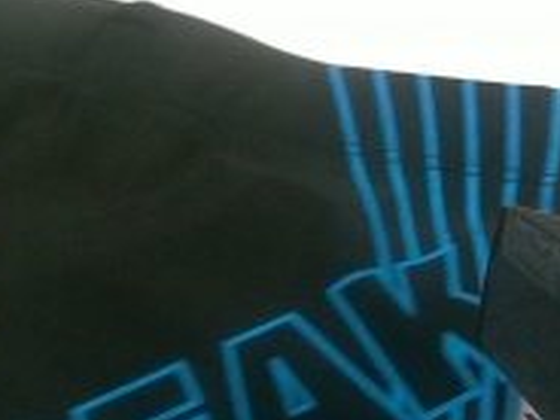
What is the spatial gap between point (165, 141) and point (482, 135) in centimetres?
9.0

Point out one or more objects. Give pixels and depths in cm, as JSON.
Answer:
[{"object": "lettering", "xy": [238, 403], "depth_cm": 15.4}]

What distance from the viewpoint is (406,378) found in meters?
0.154

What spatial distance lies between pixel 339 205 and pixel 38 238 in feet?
0.275

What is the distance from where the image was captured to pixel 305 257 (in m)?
0.175

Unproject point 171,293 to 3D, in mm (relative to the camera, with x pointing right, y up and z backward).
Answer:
(-28, -22, -169)

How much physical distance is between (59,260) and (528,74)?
0.157 m

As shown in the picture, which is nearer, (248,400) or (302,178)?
(248,400)

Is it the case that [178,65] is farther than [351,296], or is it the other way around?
[178,65]

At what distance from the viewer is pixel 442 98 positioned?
0.197 m

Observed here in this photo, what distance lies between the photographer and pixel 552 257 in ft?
0.285

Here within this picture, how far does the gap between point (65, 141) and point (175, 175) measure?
0.121 ft

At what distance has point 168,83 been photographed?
211 mm

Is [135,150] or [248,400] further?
[135,150]

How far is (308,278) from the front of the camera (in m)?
0.171

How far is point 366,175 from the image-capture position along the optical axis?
19.5 centimetres

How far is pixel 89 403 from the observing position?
15.3 centimetres

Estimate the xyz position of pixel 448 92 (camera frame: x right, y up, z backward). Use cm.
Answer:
(4.6, 3.3, -19.7)
